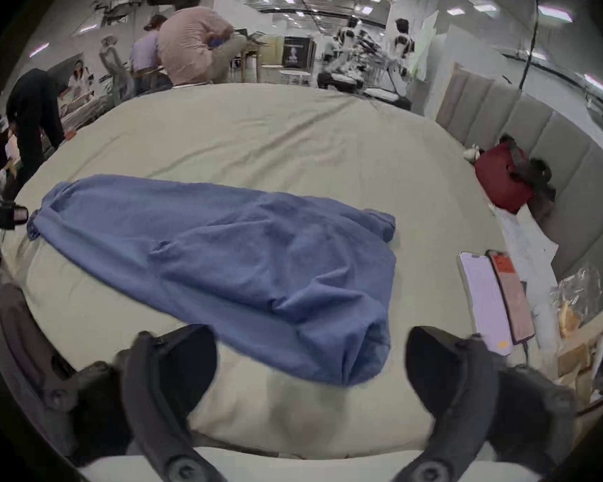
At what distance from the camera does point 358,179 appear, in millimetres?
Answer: 292 mm
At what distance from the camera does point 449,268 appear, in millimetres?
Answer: 207 mm
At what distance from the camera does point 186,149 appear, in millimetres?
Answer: 297 mm
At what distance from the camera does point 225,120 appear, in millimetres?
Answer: 390 mm
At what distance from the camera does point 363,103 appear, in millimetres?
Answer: 663 mm
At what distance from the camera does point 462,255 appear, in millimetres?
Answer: 215 mm
